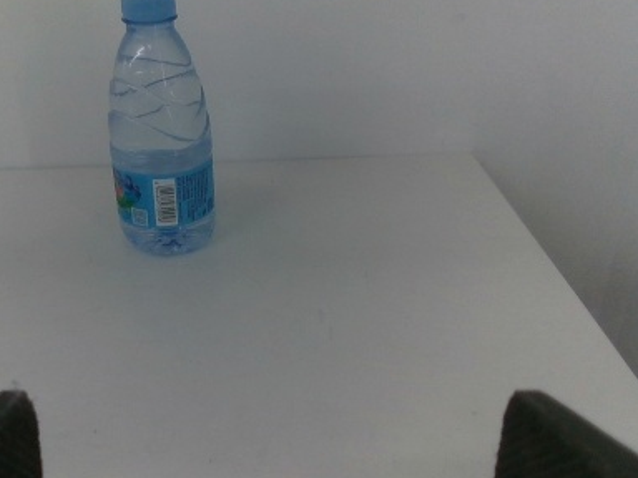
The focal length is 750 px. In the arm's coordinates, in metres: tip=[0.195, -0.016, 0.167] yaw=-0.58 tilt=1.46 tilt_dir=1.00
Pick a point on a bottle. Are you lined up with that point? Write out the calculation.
Bottle: pixel (157, 117)
Going straight down, the gripper lands: below the image
Error right in the image: about -0.054 m
Error up in the image: about 0.356 m
Image right, in the arm's axes = (cos(yaw), sin(yaw)) = (cos(-0.58), sin(-0.58)) = (0.836, -0.548)
Image up, in the arm's axes = (-sin(yaw), cos(yaw)) = (0.548, 0.836)
Move = error right * image right + error up * image up = -0.054 * (0.836, -0.548) + 0.356 * (0.548, 0.836) = (0.150, 0.327) m
Target = tip + move = (0.195, -0.016) + (0.150, 0.327) = (0.345, 0.311) m
Length of the move = sqrt(0.150^2 + 0.327^2) = 0.360 m
Lined up (within 0.02 m)? 0.360 >= 0.02, so no
